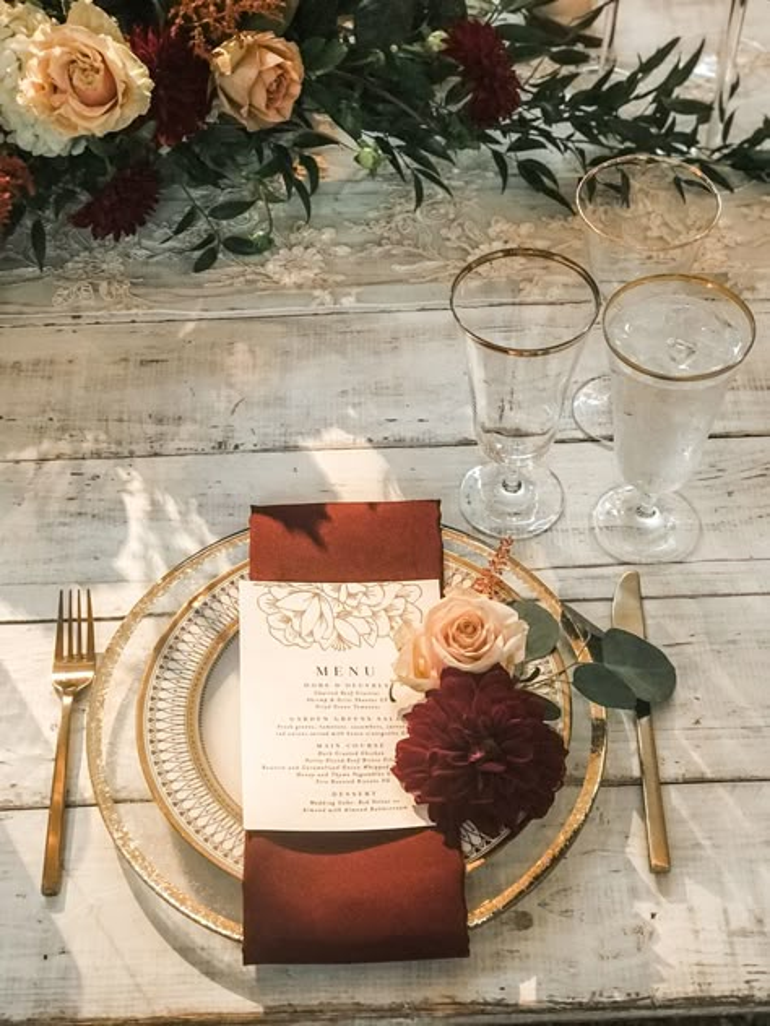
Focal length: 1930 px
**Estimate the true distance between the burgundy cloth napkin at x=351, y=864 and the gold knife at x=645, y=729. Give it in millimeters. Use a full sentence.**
In the real scene, the burgundy cloth napkin at x=351, y=864 and the gold knife at x=645, y=729 are separated by 212 millimeters, point to point.

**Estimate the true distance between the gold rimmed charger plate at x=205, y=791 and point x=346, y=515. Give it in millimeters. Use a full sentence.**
In the real scene, the gold rimmed charger plate at x=205, y=791 and point x=346, y=515 are separated by 221 millimeters, point to point.

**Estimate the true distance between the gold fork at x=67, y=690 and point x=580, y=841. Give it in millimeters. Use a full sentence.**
In the real scene, the gold fork at x=67, y=690 and point x=580, y=841 are separated by 341 millimeters, point to point.

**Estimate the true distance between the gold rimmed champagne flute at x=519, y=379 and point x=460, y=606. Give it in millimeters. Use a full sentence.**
In the real scene, the gold rimmed champagne flute at x=519, y=379 and point x=460, y=606 are separated by 171 millimeters, point to point.

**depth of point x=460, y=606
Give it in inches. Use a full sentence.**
Seen from the camera, point x=460, y=606 lies at a depth of 45.5 inches.

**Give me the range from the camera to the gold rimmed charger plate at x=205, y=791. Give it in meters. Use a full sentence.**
The camera is separated from the gold rimmed charger plate at x=205, y=791 by 1.182 meters.

